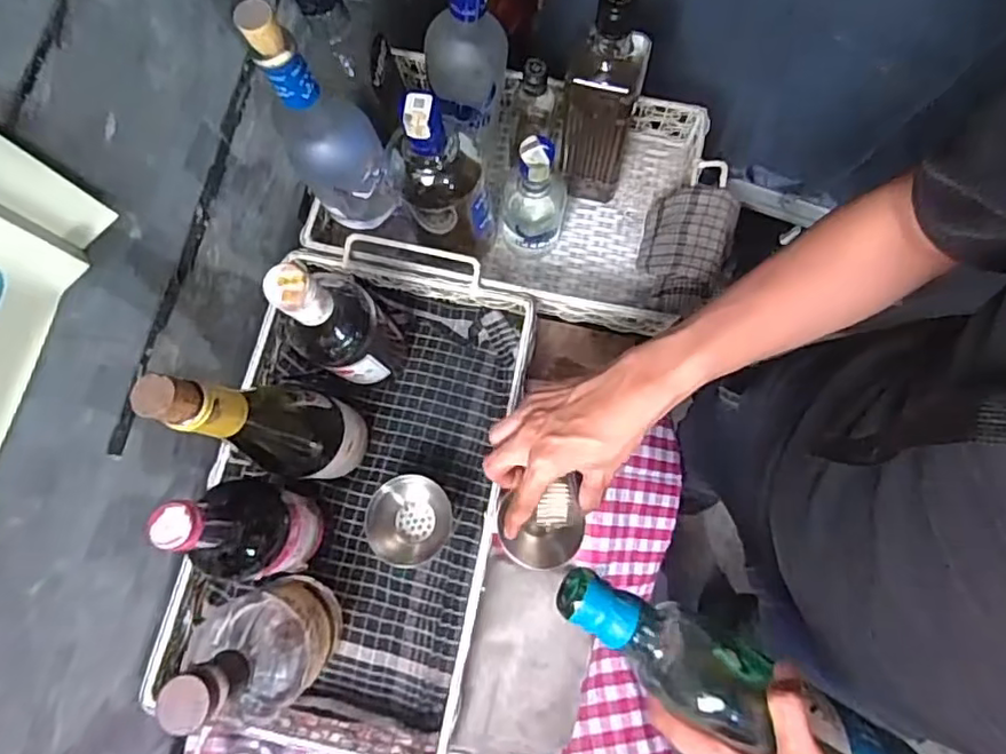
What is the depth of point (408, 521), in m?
0.57
